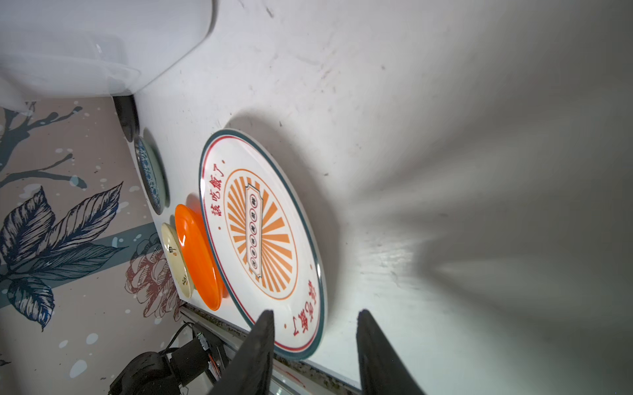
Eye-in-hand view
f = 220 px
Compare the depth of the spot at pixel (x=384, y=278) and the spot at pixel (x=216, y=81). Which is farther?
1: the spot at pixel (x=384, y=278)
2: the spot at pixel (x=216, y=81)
2

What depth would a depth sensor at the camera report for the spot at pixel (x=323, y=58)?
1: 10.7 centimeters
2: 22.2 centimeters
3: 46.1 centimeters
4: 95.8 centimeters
1

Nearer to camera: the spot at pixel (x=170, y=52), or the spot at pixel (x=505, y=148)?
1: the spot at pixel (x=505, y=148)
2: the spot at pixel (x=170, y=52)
1

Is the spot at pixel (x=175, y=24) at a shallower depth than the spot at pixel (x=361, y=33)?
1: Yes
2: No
2

